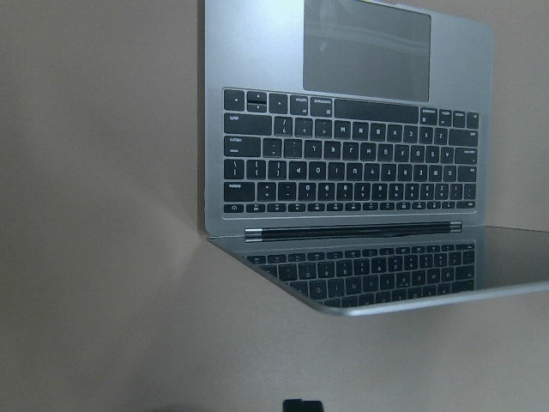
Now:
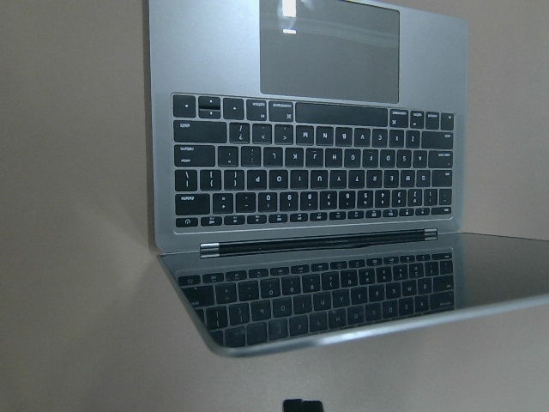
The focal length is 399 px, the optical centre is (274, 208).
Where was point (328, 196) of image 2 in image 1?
[362, 188]
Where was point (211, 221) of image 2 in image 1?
[255, 207]
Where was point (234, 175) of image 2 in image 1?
[277, 165]
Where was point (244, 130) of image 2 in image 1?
[287, 123]
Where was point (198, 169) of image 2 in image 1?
[245, 159]
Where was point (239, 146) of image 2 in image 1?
[283, 138]
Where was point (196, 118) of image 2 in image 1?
[245, 111]
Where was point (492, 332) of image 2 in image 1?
[511, 323]
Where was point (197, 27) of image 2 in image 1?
[248, 27]
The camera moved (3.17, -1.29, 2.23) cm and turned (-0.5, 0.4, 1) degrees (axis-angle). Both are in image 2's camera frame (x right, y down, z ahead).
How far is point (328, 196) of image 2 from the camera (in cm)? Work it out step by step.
In image 1: (362, 188)
Lens distortion: small
Without the rotation = (362, 188) rotated by (0.5, -0.4, -1) degrees = (359, 183)
Disparity in x = 359 - 328 = 31 px
Pixels from centre = 359 - 274 = 85 px
Depth = (focal length * move right - pixels from centre * move ahead) / disparity = (399 * 3.17 - 85 * 2.23) / 31 = (1264.83 - 189.55) / 31 = 1075.28 / 31 = 34.7 cm
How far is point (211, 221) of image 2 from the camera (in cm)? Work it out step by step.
In image 1: (255, 207)
Lens distortion: small
Without the rotation = (255, 207) rotated by (0.5, -0.4, -1) degrees = (252, 204)
Disparity in x = 252 - 211 = 41 px
Pixels from centre = 252 - 274 = -22 px
Depth = (focal length * move right - pixels from centre * move ahead) / disparity = (399 * 3.17 - (-22) * 2.23) / 41 = (1264.83 - (-49.06)) / 41 = 1313.89 / 41 = 32.0 cm
